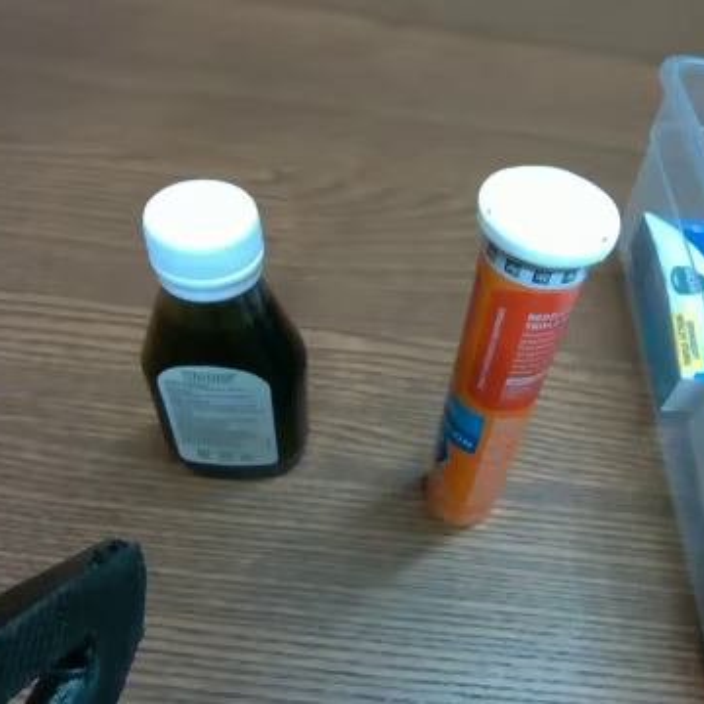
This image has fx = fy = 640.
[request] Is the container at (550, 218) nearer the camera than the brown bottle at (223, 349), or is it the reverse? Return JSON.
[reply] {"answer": "container"}
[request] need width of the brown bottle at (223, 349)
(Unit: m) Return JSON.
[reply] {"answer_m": 0.042}
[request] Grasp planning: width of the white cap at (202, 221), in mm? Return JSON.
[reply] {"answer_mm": 29}
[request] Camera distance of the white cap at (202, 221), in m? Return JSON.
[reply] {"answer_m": 0.165}
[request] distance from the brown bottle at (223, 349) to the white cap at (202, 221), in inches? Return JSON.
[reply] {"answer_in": 1.5}
